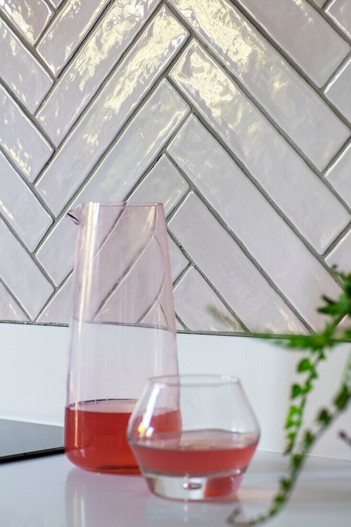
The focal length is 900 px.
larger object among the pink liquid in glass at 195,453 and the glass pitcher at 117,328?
The glass pitcher.
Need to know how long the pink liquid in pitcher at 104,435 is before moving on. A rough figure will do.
Approximately 10 centimeters.
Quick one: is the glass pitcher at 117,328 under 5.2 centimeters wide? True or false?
False.
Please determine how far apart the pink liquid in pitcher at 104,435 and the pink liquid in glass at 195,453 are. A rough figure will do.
Approximately 12 centimeters.
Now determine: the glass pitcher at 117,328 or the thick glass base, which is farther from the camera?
The glass pitcher.
